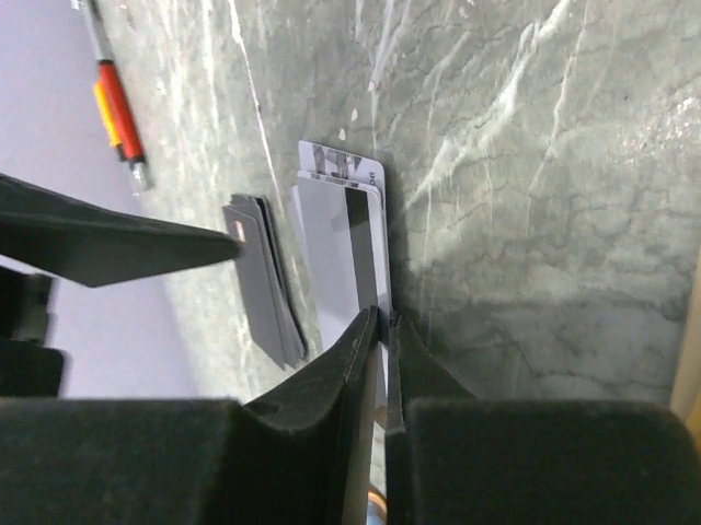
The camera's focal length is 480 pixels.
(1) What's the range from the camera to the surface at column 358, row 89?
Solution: Estimated at 13.9 cm.
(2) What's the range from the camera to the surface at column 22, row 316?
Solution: Estimated at 19.9 cm.
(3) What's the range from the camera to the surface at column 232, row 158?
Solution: Estimated at 26.1 cm.
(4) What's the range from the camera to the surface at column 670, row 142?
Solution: Estimated at 6.8 cm.
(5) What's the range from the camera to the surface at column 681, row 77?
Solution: Estimated at 6.4 cm.
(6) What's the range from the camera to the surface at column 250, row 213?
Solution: Estimated at 24.2 cm.
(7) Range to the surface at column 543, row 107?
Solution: It's 8.6 cm away.
